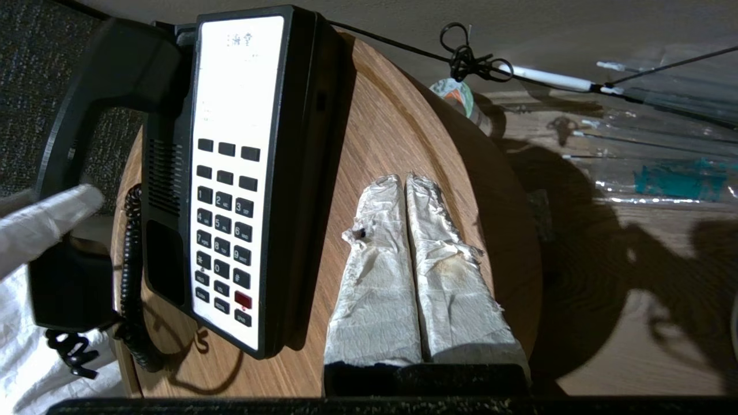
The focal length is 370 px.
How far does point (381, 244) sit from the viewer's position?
92 millimetres

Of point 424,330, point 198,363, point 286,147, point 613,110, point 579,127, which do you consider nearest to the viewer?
point 424,330

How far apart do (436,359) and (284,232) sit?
0.17 metres

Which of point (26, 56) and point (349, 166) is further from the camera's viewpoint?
point (26, 56)

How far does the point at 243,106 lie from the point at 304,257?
101mm

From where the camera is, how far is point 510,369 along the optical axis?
0.07 m

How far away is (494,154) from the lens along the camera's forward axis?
0.23 m

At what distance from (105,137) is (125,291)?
262mm

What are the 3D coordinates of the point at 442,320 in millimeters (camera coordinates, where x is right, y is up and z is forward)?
(15, -22, 76)

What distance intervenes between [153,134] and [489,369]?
0.29m

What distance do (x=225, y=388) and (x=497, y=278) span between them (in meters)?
0.24

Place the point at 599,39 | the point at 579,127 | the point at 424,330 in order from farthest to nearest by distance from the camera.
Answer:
the point at 579,127 > the point at 599,39 > the point at 424,330

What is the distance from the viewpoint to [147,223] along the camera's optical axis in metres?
0.29

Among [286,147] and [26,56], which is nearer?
[286,147]

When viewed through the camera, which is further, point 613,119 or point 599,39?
point 613,119

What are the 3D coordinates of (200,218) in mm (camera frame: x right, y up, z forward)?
(-114, -2, 249)

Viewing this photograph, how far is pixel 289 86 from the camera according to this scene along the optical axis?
0.20 m

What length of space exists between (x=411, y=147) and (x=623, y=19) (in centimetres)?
32.9

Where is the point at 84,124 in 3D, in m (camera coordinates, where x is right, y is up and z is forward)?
(-0.177, 0.057, 0.225)

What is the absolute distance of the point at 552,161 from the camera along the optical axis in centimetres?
68.6

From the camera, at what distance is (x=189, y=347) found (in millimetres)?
330

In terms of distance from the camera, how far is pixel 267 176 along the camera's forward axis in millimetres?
209

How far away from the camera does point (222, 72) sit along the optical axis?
0.725 feet
